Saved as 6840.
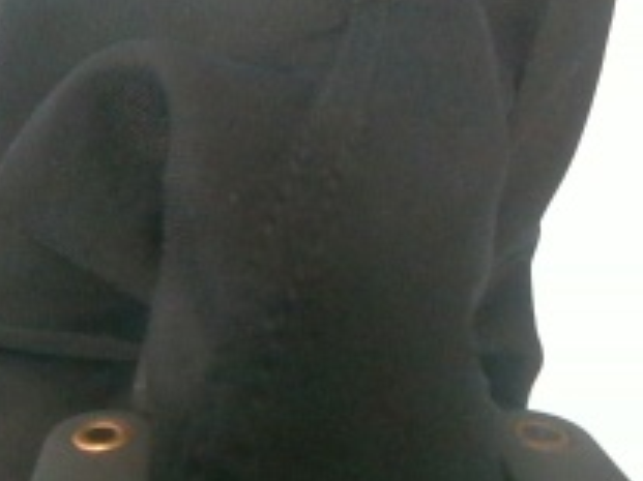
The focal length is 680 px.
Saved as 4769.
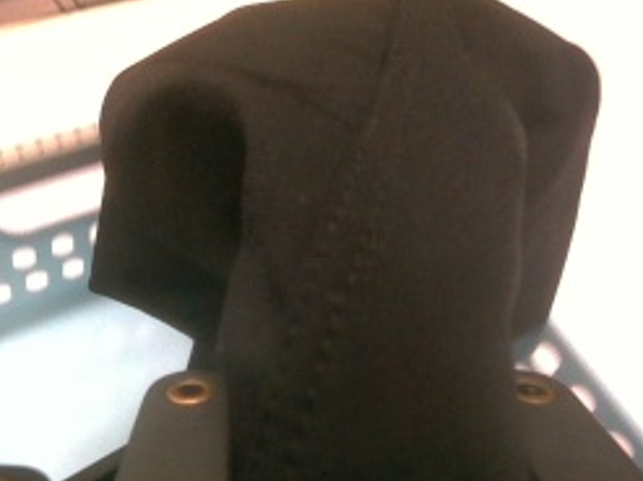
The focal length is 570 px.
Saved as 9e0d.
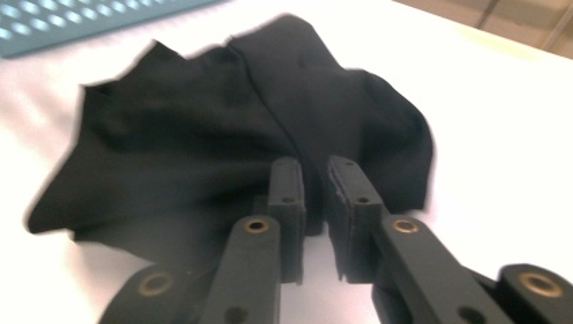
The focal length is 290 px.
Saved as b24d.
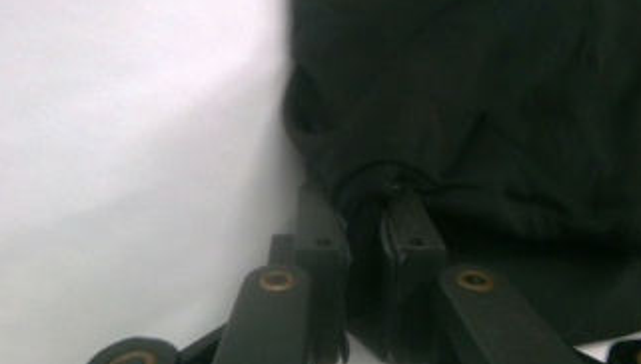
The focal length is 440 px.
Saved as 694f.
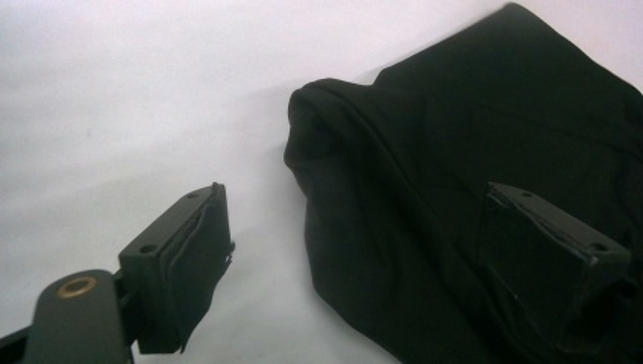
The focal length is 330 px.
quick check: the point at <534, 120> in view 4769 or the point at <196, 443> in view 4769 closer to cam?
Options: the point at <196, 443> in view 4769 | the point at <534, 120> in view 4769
the point at <196, 443> in view 4769
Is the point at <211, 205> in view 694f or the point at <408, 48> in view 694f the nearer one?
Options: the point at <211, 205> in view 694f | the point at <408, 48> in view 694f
the point at <211, 205> in view 694f
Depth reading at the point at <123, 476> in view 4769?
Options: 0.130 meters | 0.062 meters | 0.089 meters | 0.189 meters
0.062 meters
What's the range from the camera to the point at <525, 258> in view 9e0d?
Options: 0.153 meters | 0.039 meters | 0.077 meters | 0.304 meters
0.153 meters
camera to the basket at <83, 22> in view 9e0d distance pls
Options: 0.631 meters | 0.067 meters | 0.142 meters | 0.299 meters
0.299 meters
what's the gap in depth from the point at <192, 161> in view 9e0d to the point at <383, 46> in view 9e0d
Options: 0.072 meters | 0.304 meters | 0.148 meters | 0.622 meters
0.148 meters
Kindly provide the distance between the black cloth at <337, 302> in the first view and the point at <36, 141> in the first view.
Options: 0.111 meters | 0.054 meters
0.054 meters
